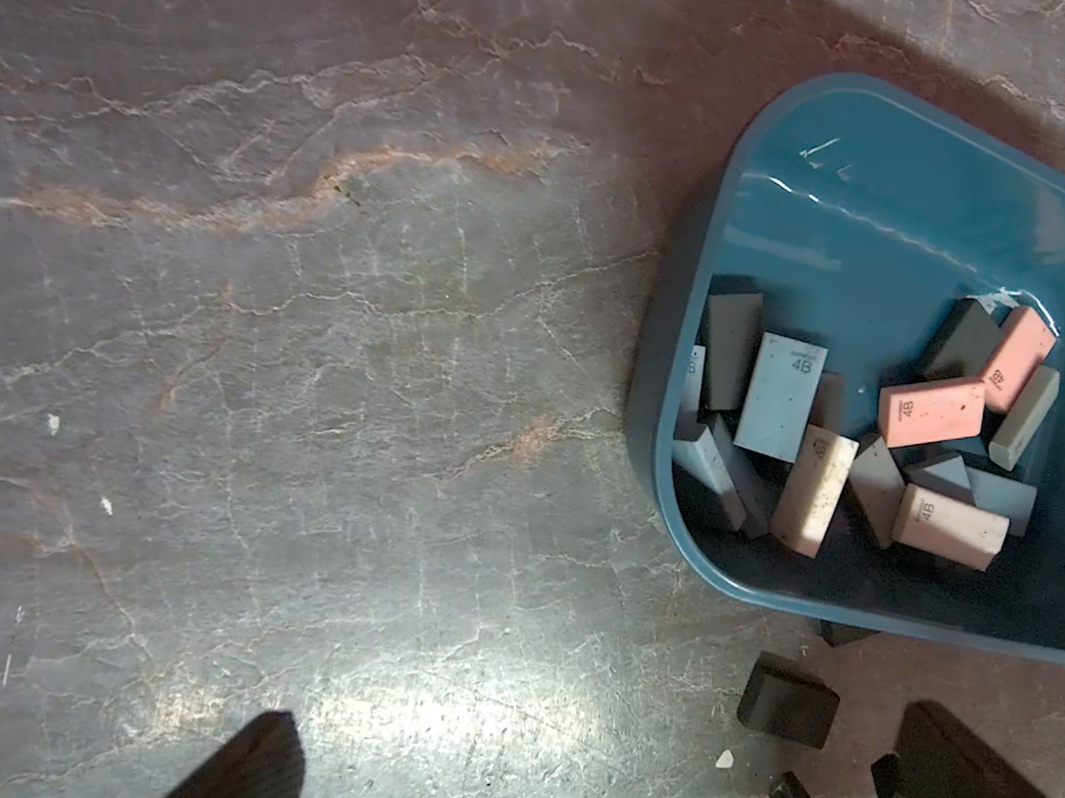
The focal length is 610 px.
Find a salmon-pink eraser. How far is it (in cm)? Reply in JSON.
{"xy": [929, 410], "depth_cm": 27.5}
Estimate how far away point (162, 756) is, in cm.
21.4
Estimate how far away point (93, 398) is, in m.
0.199
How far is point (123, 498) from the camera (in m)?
0.204
